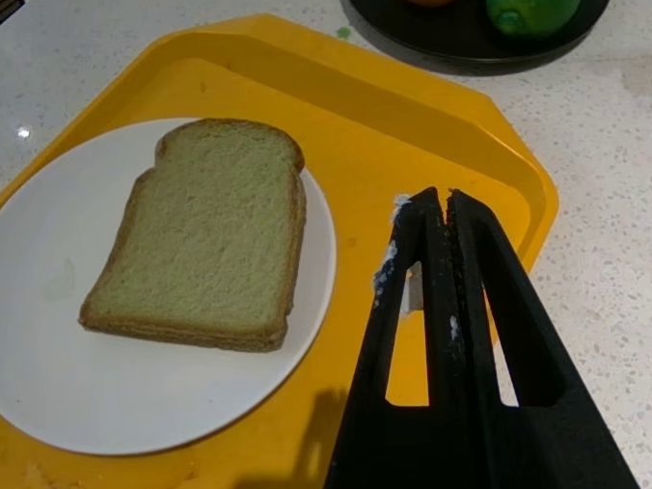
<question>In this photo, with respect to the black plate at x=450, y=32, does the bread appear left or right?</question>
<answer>left</answer>
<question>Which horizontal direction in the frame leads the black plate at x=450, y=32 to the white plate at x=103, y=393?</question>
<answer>left</answer>
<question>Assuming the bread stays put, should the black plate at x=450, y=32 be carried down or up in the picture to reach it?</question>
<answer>down</answer>
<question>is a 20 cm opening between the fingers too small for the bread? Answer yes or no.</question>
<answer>no</answer>
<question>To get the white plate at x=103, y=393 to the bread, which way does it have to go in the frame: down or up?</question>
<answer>up</answer>
